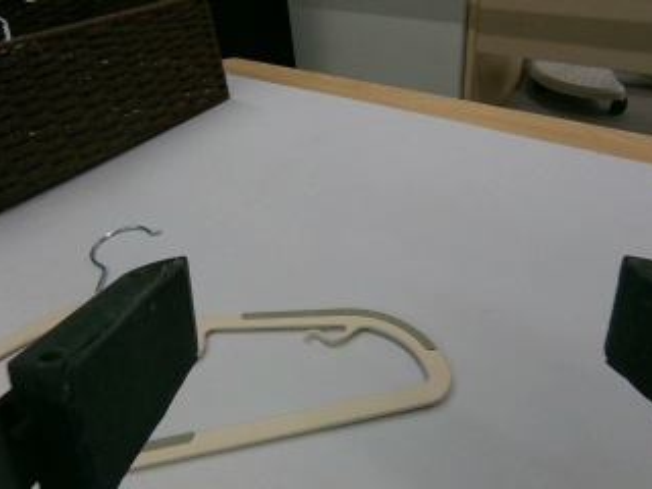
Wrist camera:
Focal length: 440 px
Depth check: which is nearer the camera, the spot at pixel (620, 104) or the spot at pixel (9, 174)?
The nearer one is the spot at pixel (9, 174).
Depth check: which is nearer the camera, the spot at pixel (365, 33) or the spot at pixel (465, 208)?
The nearer one is the spot at pixel (465, 208).
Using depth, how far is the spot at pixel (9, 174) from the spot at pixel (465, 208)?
It's about 39 cm.
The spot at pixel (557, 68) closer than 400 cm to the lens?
Yes.
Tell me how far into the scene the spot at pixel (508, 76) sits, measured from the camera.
Its depth is about 174 cm.
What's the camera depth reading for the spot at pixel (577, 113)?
That's 163 cm.
